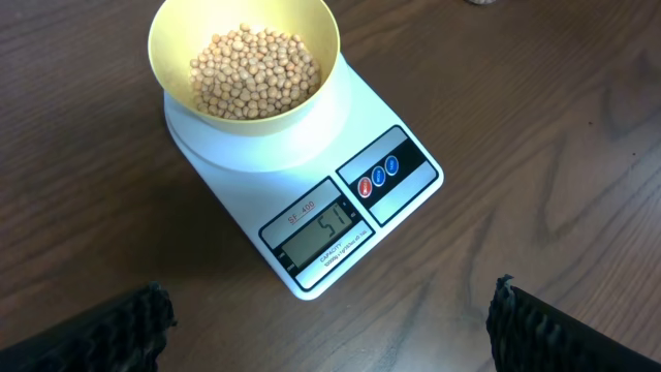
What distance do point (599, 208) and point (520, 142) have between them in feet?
0.29

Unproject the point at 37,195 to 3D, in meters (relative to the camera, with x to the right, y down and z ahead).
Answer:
(-0.221, 0.007, 0.247)

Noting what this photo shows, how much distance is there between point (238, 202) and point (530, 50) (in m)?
0.33

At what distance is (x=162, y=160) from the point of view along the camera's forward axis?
0.873ft

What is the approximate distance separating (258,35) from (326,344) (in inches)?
9.28

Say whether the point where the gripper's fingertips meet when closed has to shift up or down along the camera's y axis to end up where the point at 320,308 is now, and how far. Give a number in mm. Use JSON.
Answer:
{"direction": "down", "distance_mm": 55}

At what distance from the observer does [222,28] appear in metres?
0.25

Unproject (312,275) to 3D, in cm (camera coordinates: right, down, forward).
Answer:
(-1.5, 6.2, 23.5)

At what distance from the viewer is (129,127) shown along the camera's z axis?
272 mm

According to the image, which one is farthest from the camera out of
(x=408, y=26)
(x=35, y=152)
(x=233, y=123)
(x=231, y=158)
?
(x=408, y=26)

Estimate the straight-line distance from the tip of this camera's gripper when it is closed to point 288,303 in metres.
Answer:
0.16

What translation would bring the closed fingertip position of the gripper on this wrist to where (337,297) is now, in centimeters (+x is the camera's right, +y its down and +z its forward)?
(0.4, 4.8, 15.2)

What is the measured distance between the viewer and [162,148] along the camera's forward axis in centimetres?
26.9

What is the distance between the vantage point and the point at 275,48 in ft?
0.83

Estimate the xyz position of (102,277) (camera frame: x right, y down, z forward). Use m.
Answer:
(-0.163, 0.064, 0.234)

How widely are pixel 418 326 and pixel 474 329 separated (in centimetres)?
4.3

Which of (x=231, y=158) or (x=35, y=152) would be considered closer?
(x=231, y=158)

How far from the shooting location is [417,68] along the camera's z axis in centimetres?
32.2

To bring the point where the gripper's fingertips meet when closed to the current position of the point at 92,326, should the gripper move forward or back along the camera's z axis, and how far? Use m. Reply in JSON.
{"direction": "back", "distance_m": 0.028}

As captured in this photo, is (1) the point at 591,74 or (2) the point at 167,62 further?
(1) the point at 591,74

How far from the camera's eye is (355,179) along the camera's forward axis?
0.844 feet

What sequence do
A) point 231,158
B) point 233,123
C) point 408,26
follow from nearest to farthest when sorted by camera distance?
1. point 233,123
2. point 231,158
3. point 408,26

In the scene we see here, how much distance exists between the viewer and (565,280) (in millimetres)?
269

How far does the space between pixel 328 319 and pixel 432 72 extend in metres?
0.24

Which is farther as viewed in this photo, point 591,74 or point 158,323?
point 591,74

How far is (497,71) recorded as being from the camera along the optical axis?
0.33m

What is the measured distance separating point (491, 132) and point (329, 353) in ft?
0.77
